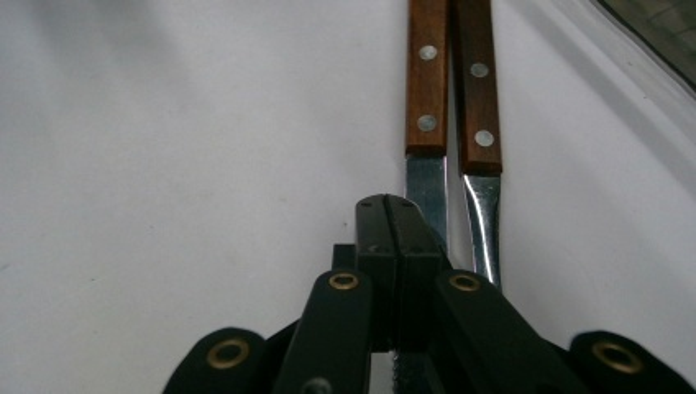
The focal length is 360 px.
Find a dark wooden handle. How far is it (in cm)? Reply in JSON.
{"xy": [425, 94], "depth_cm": 11.9}
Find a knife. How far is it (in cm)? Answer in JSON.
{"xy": [471, 22], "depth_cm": 12.7}
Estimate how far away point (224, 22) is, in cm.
14.6
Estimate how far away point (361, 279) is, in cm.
6.8
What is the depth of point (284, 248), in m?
0.112
